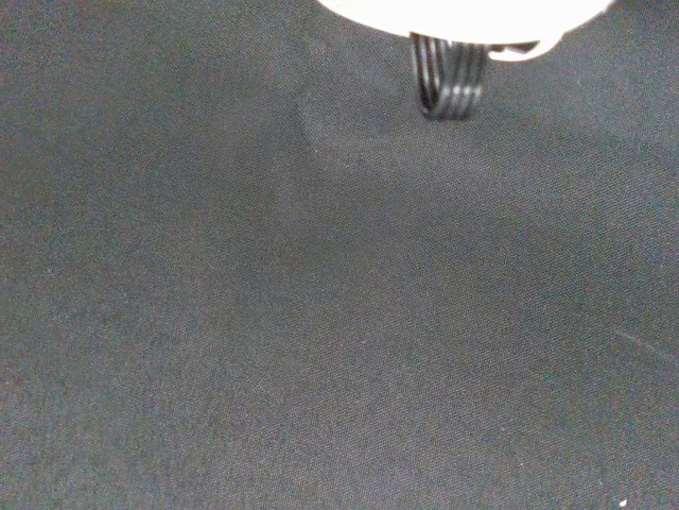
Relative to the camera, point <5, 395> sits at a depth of 21.7 cm.
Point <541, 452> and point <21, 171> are 19.5 cm apart.
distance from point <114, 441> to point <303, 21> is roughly 15.3 cm
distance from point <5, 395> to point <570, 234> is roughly 19.3 cm
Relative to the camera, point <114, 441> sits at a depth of 21.4 cm.
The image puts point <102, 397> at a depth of 21.5 cm.
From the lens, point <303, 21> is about 21.9 cm away.
